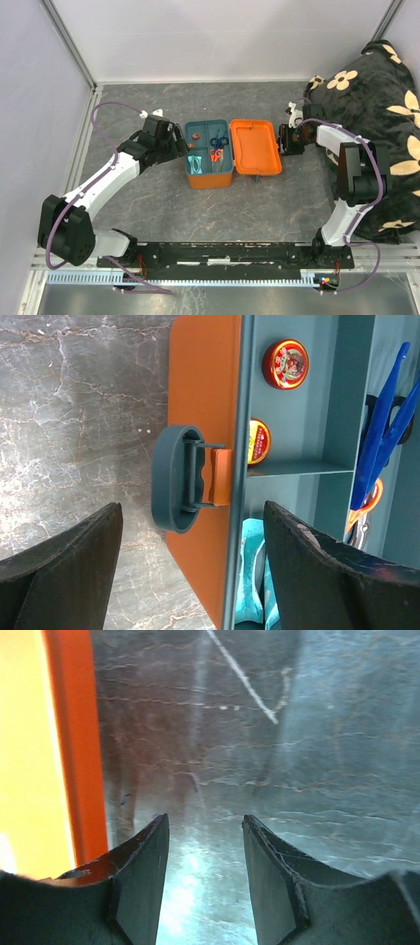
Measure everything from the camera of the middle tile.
How much is the distance from point (178, 328) to the dark teal handle located at (174, 479)? Tell me briefly. Around 131mm.
Now find how far point (359, 623) is from point (0, 355). Tell me briefly. I'd say 243mm.
I'm trying to tell which is farther from the camera, point (178, 328) or the dark teal handle located at (174, 479). Tell me briefly. Point (178, 328), by depth.
Does point (170, 361) lie beyond 350mm of the camera? Return a boolean. False
Which of these is closer to the viewer: point (126, 426) or point (158, 486)? Tell me briefly. Point (158, 486) is the nearer one.
What's the z-distance of point (344, 579) from the camera? Tell me briefly. It's 69mm away.
From this vantage point, how far off is point (0, 355)? Tell me briefly. About 198mm.
